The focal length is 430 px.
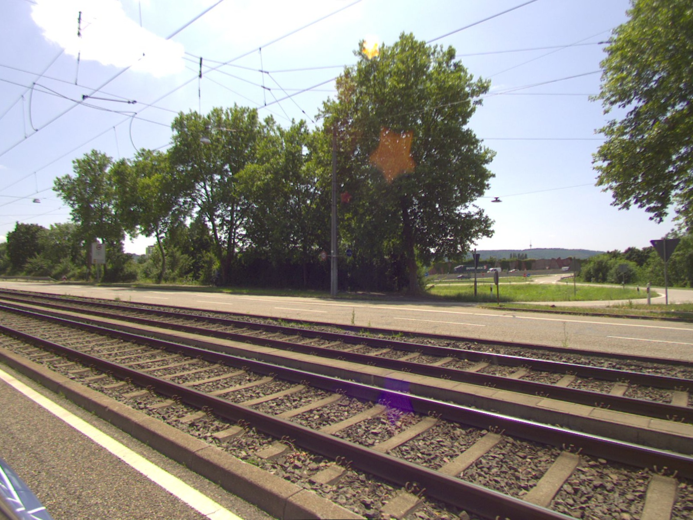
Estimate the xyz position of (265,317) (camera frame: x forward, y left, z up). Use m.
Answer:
(14.68, 2.74, -1.89)

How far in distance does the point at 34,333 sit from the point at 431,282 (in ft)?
100

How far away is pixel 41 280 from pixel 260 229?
40.7 metres

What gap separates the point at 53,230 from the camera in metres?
72.3

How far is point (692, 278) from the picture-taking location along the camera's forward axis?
5732cm

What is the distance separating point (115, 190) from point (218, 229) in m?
17.5

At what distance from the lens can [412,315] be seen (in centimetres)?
1615

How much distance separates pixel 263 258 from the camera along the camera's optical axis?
136 feet

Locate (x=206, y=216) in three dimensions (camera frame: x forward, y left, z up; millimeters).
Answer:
(41837, 13585, 4089)

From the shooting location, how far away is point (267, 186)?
116ft

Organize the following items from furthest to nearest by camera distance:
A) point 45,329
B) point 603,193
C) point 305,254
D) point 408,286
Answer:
point 408,286, point 305,254, point 603,193, point 45,329

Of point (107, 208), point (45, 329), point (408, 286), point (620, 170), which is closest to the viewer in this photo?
point (45, 329)

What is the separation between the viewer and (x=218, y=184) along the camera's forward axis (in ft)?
142

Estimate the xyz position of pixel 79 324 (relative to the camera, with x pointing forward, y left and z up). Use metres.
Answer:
(13.09, 8.11, -1.91)

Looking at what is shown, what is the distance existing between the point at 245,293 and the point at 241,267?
33.1 feet

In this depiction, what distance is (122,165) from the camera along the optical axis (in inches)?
2003

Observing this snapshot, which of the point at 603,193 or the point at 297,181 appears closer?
the point at 603,193

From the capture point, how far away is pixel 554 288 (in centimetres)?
7075

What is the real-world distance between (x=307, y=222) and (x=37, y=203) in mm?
25386

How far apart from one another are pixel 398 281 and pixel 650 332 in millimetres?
25015

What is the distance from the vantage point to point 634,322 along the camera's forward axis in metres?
14.5

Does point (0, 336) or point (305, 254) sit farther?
point (305, 254)

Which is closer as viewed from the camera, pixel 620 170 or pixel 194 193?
pixel 620 170
